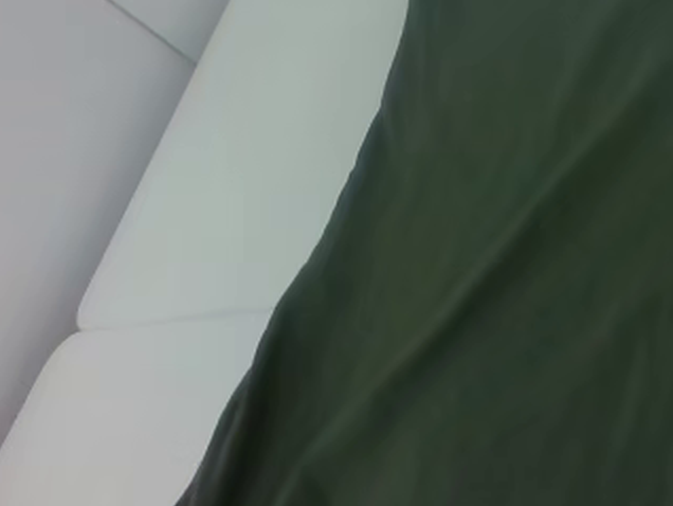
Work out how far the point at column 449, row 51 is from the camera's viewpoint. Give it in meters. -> around 0.690 m
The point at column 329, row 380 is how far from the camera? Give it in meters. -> around 0.611 m
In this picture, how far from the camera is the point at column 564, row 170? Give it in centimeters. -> around 55.5 cm
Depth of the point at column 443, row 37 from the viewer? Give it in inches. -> around 27.7 in
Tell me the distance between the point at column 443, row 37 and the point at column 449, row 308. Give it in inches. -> around 8.0 in
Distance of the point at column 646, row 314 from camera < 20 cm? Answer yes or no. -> no
